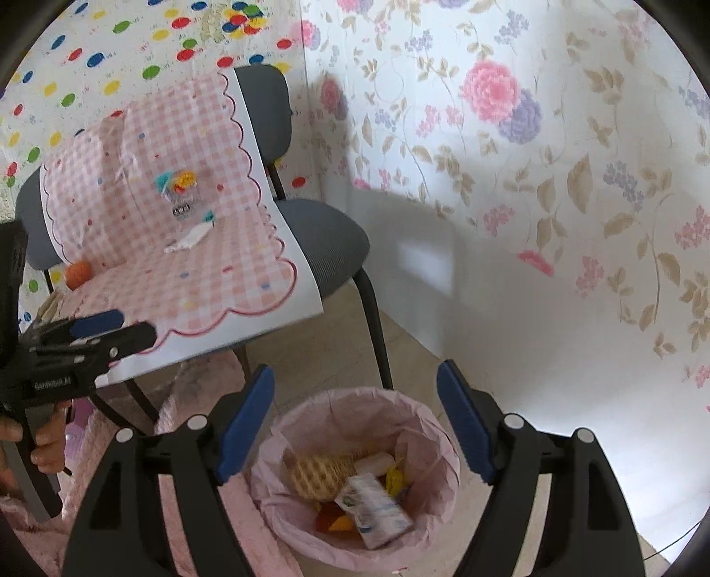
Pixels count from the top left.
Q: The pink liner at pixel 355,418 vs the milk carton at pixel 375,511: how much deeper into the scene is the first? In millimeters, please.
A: 133 millimetres.
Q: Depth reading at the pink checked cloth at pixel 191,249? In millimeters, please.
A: 413 millimetres.
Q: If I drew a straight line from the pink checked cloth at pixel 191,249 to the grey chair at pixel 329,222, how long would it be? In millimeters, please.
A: 248 millimetres.
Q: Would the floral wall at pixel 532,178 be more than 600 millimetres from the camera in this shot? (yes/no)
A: No.
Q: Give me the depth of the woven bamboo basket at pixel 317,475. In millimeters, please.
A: 341 millimetres.
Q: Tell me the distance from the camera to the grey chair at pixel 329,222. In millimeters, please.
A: 402 millimetres.
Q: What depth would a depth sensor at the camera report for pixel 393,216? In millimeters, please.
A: 658 millimetres.
